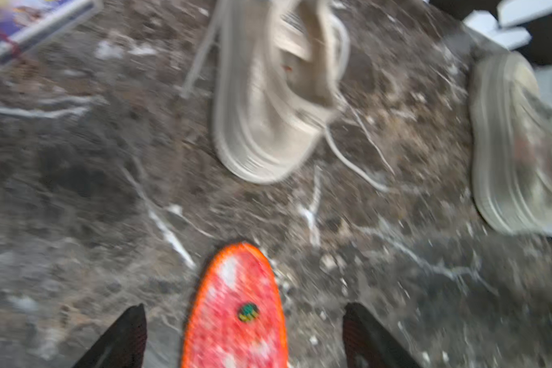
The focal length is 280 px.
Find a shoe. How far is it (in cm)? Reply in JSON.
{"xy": [528, 149], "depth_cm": 32.5}
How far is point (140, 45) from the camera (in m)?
0.23
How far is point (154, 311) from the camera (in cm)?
18.4
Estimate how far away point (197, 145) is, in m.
0.22
